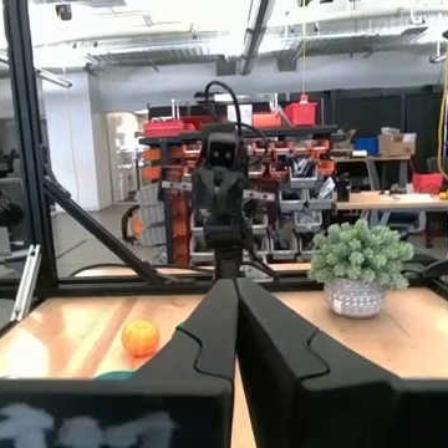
In the gripper's forward direction, the gap from the tips to the orange ball at (x=140, y=331) measures 35 centimetres.
You point straight at the orange ball at (x=140, y=331) after moving 8 centimetres left and 26 centimetres down.
